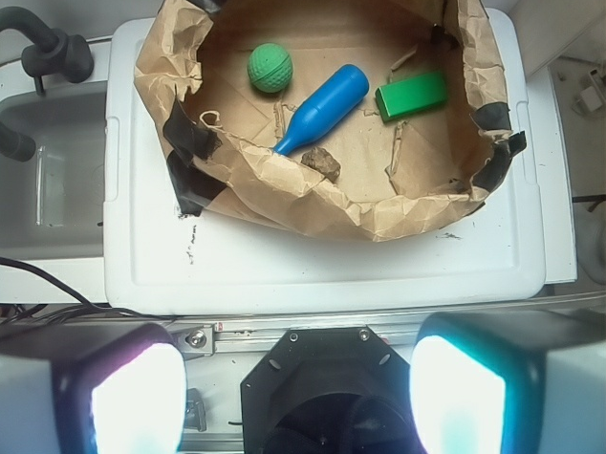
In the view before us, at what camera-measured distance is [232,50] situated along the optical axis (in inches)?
12.01

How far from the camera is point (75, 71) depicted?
0.30m

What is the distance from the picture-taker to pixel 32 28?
246 millimetres

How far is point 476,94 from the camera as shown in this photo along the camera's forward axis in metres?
0.21

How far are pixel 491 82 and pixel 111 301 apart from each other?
359 mm

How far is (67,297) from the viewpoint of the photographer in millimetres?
289

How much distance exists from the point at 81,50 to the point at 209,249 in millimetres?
248

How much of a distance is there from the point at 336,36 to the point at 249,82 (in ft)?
0.33

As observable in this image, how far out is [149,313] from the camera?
287 millimetres

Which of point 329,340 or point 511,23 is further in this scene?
point 511,23

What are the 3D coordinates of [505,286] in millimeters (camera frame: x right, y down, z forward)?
(193, 56, 298)

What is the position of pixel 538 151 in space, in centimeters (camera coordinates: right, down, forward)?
(23.9, -7.7, 31.3)

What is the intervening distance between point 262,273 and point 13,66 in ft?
1.24

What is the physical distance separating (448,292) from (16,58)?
0.54 meters

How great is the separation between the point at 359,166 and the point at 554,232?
0.679ft

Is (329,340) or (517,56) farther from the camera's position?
(517,56)

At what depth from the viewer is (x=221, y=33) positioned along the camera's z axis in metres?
0.30

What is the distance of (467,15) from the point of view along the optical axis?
201 mm

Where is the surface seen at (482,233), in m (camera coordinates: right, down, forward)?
(0.171, 0.006, 0.302)

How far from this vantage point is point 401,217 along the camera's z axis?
191 mm
